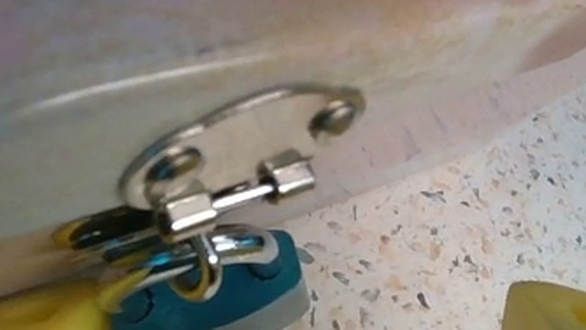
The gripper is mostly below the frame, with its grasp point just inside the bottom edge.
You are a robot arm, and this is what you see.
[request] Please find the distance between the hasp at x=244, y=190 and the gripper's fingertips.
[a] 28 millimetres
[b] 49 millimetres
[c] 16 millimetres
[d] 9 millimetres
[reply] a
